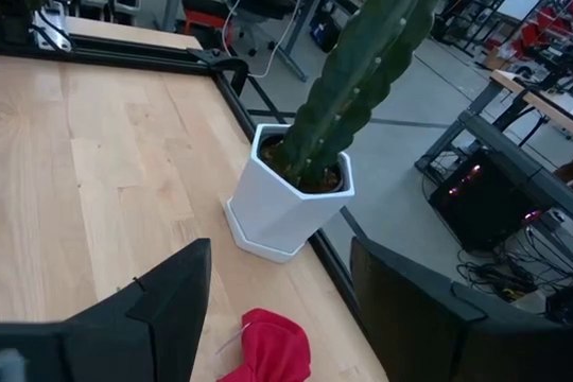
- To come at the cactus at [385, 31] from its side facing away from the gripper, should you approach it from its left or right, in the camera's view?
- right
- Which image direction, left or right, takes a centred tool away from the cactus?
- left
